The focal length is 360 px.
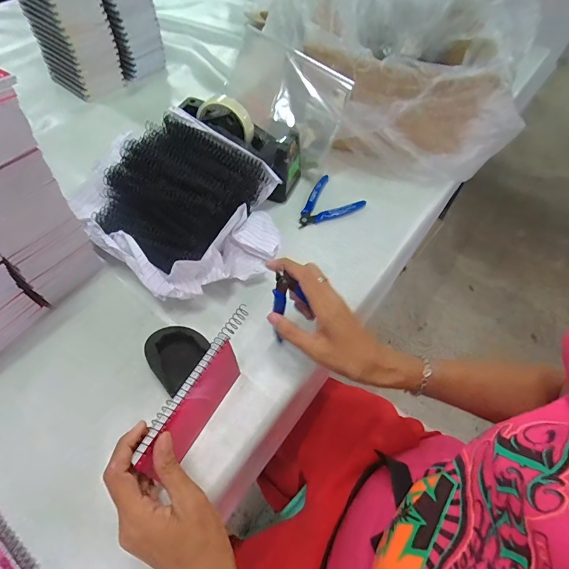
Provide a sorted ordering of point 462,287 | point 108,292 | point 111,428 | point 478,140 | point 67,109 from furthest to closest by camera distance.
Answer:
point 462,287 → point 67,109 → point 478,140 → point 108,292 → point 111,428

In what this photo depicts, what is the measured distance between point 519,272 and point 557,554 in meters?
1.396

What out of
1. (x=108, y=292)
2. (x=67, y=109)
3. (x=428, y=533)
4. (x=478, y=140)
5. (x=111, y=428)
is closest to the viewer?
(x=428, y=533)

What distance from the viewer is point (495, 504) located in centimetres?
25.1

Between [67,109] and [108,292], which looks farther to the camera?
[67,109]

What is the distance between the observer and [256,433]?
0.390 metres

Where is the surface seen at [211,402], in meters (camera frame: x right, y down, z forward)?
(-0.073, 0.117, 0.363)

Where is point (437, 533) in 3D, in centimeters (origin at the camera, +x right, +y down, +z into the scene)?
(11.7, 19.0, 27.9)

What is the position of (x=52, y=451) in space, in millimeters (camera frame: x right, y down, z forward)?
(-232, 167, 364)

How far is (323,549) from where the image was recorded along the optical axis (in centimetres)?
46.4

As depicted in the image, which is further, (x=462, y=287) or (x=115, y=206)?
(x=462, y=287)

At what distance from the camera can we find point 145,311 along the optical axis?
45.8cm

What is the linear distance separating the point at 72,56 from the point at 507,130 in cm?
73.6

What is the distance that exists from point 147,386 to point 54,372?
10.7cm

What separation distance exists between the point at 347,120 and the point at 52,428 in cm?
56.1

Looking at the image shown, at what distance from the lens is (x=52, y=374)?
1.337 feet

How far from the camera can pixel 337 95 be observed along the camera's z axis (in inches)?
21.33

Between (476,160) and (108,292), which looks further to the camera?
(476,160)

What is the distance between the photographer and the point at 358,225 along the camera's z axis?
0.564 m

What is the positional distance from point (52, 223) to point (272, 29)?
0.447 m

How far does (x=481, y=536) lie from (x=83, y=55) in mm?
846

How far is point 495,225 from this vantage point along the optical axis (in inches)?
55.04

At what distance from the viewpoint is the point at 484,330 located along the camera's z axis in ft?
4.127
